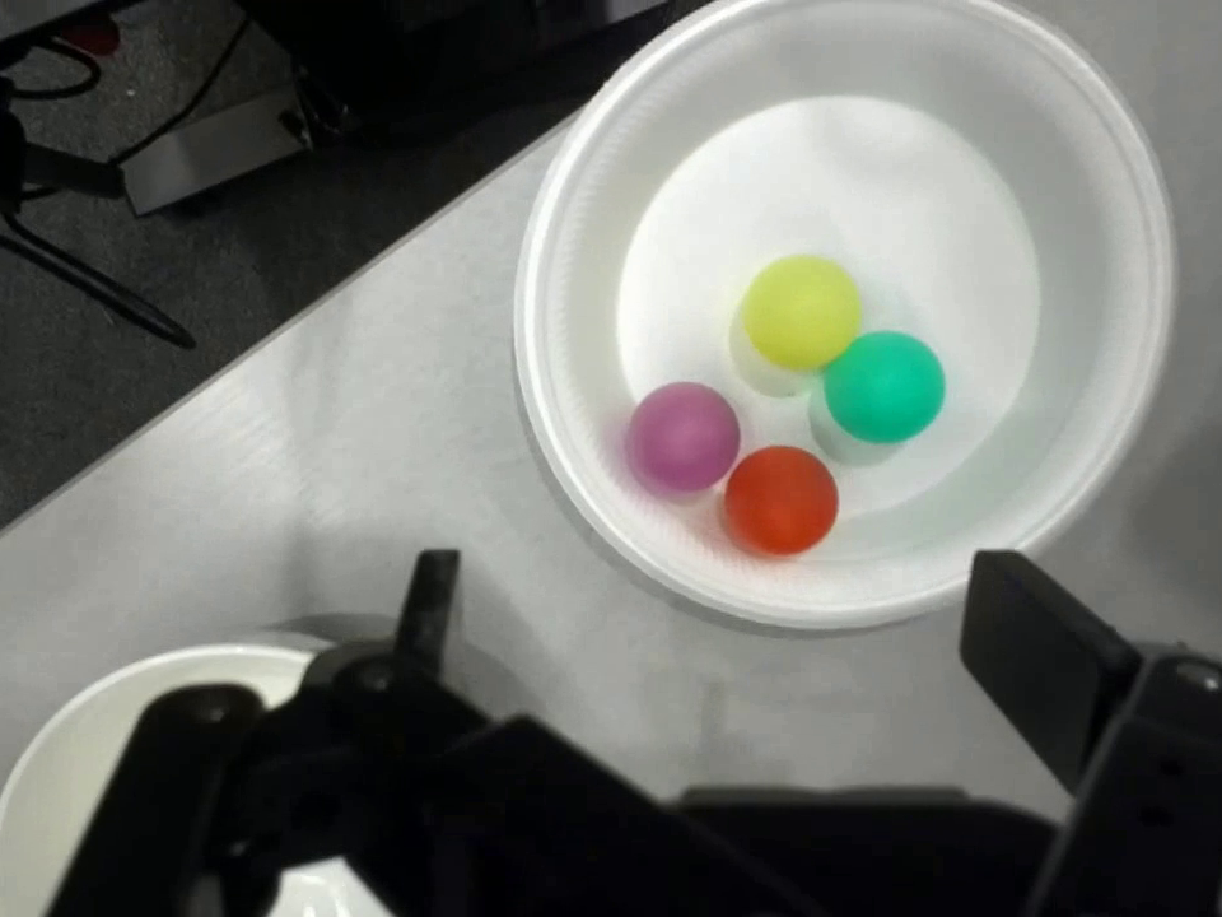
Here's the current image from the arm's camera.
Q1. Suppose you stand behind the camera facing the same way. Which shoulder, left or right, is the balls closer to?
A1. right

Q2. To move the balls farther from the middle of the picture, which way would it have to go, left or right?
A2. right

